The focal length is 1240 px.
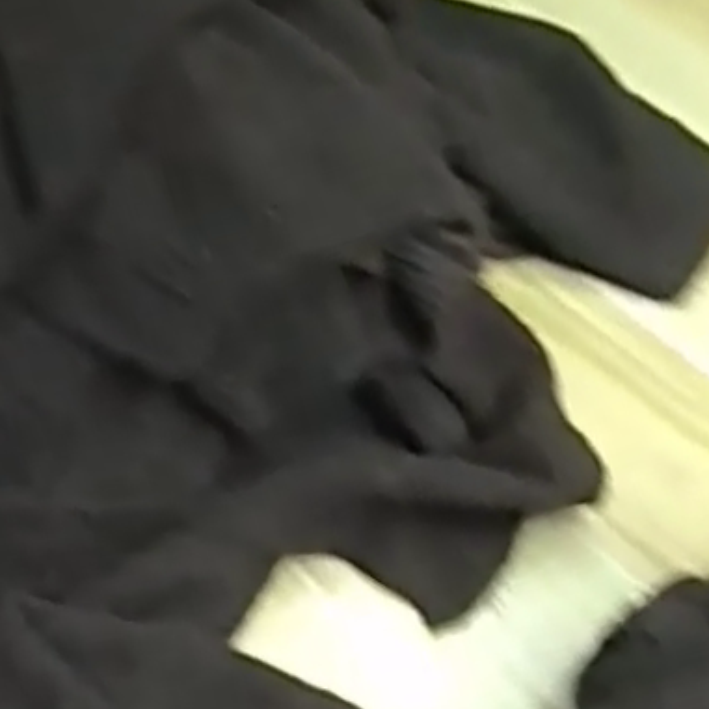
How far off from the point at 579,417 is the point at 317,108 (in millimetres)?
228

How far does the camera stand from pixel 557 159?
796 mm

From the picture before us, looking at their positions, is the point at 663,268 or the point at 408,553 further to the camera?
the point at 663,268

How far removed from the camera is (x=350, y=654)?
0.673 m

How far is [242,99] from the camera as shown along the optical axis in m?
0.661

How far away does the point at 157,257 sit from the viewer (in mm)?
612

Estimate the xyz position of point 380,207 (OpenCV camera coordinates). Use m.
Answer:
(0.012, -0.075, 0.643)

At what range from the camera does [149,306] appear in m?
0.624

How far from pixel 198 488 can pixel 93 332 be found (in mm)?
96

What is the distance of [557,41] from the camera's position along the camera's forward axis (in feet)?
2.727

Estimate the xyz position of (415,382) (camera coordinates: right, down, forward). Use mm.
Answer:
(32, 15, 672)

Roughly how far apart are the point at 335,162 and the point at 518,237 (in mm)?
192

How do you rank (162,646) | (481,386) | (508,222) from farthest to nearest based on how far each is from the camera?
(508,222) > (481,386) > (162,646)

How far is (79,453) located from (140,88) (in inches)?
7.71

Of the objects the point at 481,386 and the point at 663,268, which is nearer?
the point at 481,386

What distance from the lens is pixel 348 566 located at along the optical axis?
0.678m

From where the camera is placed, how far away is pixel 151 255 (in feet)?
2.004

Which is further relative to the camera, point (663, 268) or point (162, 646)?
point (663, 268)

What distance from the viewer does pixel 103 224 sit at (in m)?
0.595

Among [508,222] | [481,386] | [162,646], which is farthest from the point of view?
[508,222]

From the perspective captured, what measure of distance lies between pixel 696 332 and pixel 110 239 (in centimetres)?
39.9

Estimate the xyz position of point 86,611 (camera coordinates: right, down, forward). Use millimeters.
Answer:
(-132, 127, 602)

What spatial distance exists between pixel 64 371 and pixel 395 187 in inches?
7.69
